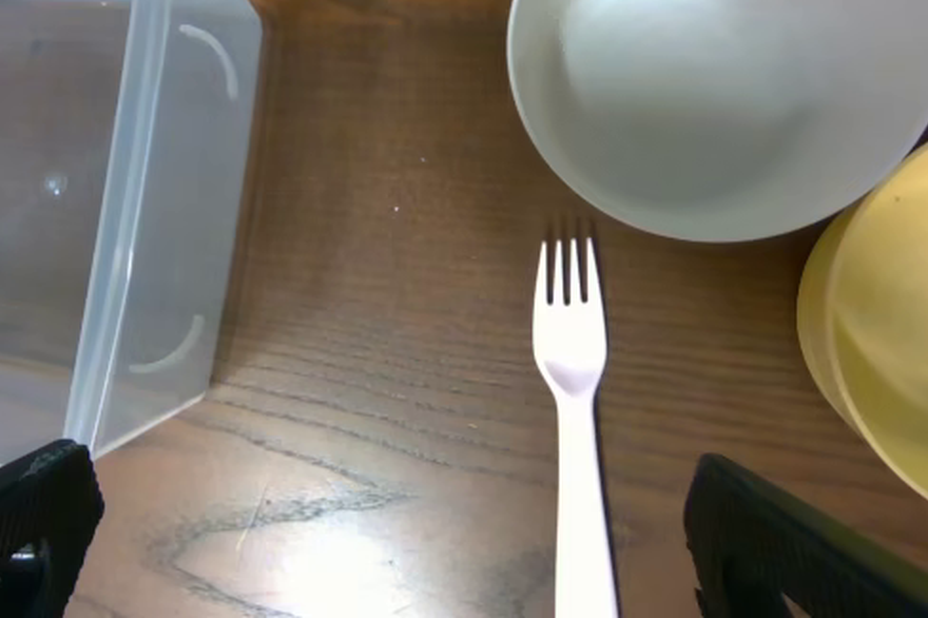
<question>Forward distance along the approach axis, fingertips to the white bowl at (733, 67) in cm?</question>
<answer>15.7 cm.</answer>
<question>Forward distance along the approach axis, fingertips to the white fork at (573, 409) in cm?</question>
<answer>11.1 cm.</answer>
<question>Forward distance along the approach axis, fingertips to the yellow bowl at (913, 335) in cm?</question>
<answer>10.8 cm.</answer>
<question>Before grasping the white fork at (573, 409), does the gripper need to go left? Yes or no?</question>
<answer>No.</answer>
<question>What's the sideways correction so the jaws line up with the white bowl at (733, 67) in cm?</question>
<answer>Right by 12.4 cm.</answer>
<question>Would you need to slide right to line up with the yellow bowl at (913, 335)? Yes or no?</question>
<answer>Yes.</answer>
<question>How far is the white bowl at (733, 67) displaced vertically from the end effector's aim, in the end effector frame in cm?</question>
<answer>Up by 4.7 cm.</answer>
